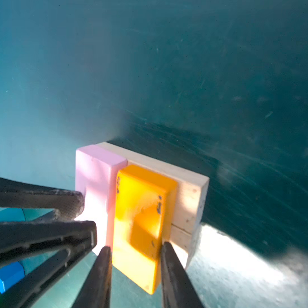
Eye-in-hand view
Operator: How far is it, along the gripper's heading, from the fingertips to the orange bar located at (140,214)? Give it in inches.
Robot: 0.2 in
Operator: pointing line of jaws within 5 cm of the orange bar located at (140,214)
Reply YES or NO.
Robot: YES
